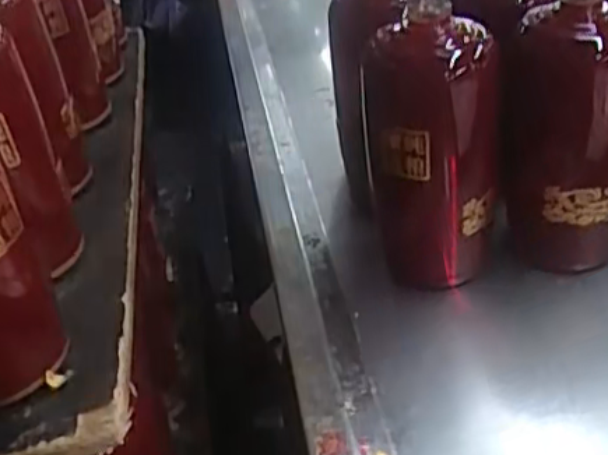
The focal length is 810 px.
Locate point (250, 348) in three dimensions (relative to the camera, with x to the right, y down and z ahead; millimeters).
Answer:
(-57, 131, 887)

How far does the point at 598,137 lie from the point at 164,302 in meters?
0.427

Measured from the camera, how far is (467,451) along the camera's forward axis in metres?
0.425

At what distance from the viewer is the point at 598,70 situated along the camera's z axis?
47.7 cm

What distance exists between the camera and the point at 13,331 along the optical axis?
1.593ft

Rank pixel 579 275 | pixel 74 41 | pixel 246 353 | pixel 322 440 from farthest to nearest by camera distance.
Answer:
pixel 246 353, pixel 74 41, pixel 579 275, pixel 322 440

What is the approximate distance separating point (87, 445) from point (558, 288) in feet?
0.982

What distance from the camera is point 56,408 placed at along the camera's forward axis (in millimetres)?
446

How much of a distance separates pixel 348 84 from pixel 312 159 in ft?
0.658

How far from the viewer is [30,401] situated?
0.454 metres

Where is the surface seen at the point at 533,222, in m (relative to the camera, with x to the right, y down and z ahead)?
(0.158, -0.003, 0.549)

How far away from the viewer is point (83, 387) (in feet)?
1.477

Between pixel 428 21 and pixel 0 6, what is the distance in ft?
0.932

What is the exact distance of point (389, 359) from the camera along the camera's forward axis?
0.486 metres

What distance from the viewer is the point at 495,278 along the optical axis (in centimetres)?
53.7

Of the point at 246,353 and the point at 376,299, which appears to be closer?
the point at 376,299

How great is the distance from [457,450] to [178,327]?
1.393 ft

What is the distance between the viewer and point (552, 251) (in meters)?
0.535

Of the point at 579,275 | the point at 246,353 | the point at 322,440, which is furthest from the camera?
the point at 246,353

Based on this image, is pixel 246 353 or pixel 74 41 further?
pixel 246 353

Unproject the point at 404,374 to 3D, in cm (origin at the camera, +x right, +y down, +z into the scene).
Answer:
(5.9, 8.6, 47.1)

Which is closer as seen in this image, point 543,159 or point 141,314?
point 543,159

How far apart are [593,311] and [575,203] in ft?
0.227
